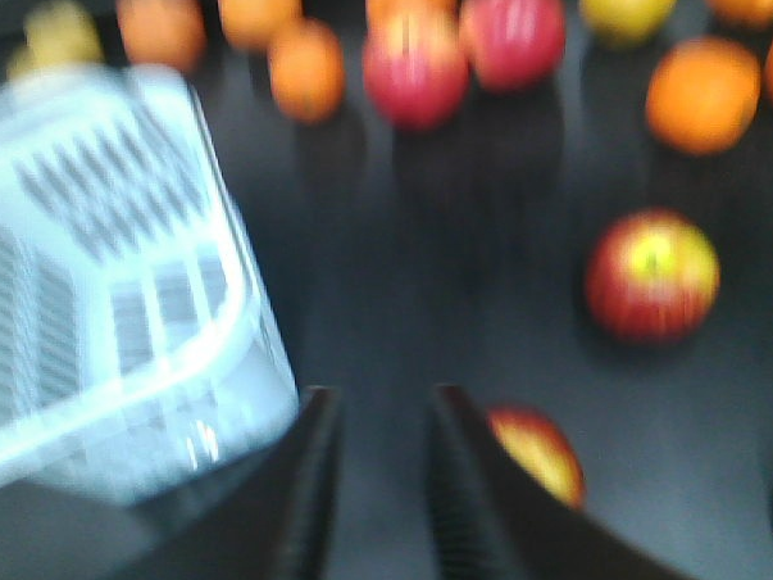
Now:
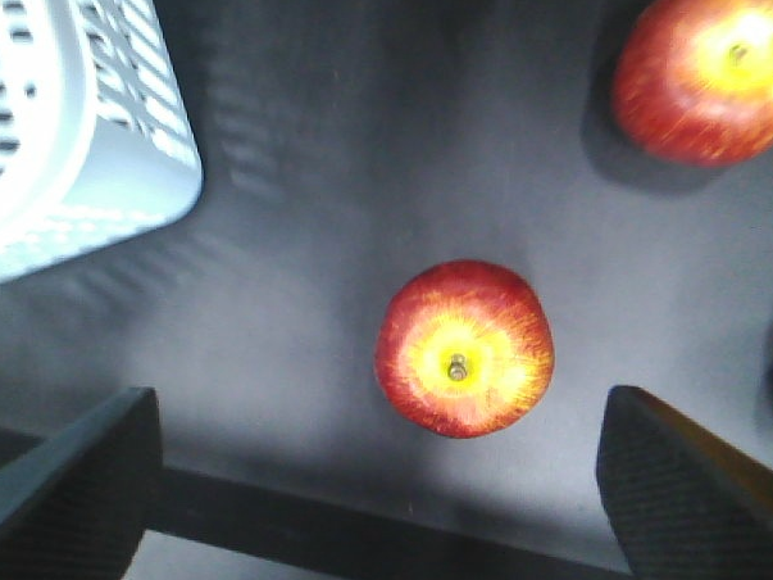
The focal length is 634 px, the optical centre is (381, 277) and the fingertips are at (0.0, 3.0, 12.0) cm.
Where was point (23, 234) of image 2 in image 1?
[204, 391]
